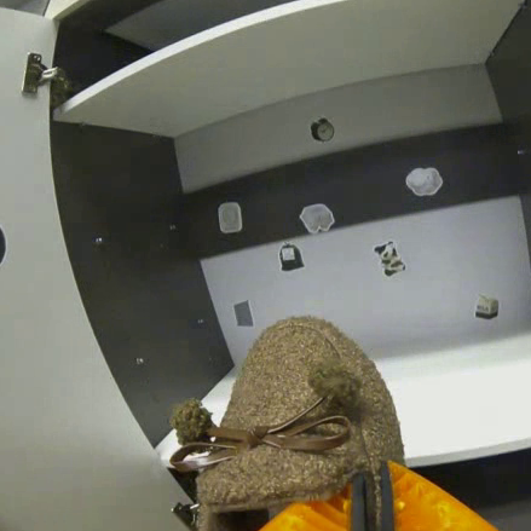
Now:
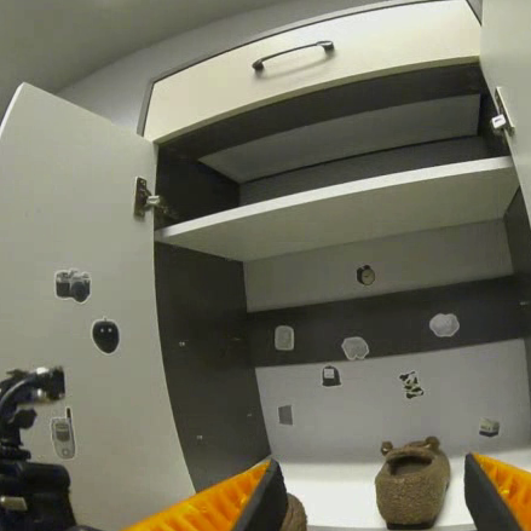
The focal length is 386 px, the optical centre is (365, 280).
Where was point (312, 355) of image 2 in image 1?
[266, 233]
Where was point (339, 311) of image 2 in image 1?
[293, 176]
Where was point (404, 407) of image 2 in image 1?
[383, 287]
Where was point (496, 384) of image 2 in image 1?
[491, 251]
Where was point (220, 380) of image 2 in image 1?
[159, 282]
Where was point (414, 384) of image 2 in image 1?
[392, 256]
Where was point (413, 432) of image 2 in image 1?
[394, 319]
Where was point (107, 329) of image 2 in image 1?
out of view
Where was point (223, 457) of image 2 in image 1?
[172, 382]
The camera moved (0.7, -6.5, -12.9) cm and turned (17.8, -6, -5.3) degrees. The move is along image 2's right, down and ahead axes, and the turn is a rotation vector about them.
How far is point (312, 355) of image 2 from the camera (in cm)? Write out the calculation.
In image 1: (266, 233)
Lens distortion: too large to triangulate
Estimated depth ≈ 70.7 cm
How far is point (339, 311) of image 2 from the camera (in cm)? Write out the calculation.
In image 1: (293, 176)
Lens distortion: too large to triangulate
Estimated depth ≈ 70.8 cm
